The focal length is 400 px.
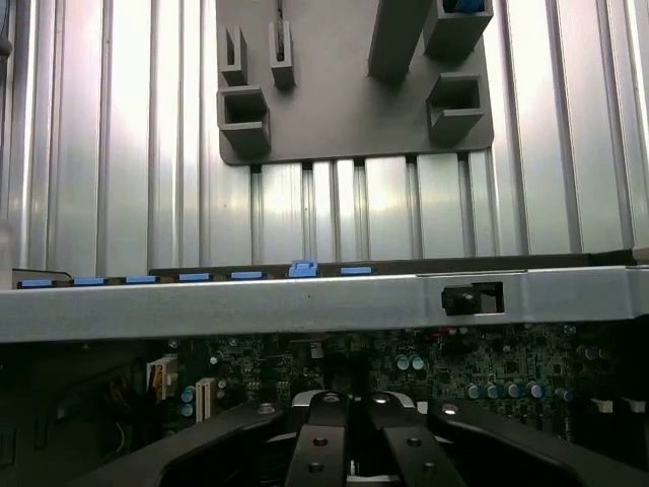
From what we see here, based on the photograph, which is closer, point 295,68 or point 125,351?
point 125,351

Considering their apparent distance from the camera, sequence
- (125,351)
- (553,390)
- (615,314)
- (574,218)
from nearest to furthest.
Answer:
1. (615,314)
2. (125,351)
3. (553,390)
4. (574,218)

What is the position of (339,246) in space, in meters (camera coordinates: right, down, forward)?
(0.012, -0.002, 0.299)

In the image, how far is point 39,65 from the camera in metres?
0.32

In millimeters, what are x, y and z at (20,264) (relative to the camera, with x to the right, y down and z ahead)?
(-229, 12, 298)

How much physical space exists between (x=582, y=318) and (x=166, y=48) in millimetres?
342

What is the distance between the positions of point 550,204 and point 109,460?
1.107 feet

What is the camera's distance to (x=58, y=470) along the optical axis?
0.18 meters

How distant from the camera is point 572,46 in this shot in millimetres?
313

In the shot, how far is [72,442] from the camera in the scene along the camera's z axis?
0.19 metres

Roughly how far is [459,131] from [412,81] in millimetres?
58

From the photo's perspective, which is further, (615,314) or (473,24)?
(473,24)

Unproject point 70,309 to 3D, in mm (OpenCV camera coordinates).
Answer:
(-82, 20, 128)

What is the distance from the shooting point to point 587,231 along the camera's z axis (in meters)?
0.29

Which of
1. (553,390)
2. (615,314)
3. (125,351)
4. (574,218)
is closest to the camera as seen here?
(615,314)

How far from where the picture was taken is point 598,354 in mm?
268

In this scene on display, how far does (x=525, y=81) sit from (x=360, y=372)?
0.843ft

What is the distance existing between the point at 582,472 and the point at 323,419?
53 millimetres

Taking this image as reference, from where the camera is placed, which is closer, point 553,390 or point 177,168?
point 553,390

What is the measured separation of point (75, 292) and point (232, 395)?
16.5cm

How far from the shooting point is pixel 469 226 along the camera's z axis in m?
0.30

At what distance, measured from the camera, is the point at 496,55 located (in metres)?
0.32

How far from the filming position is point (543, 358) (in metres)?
0.27
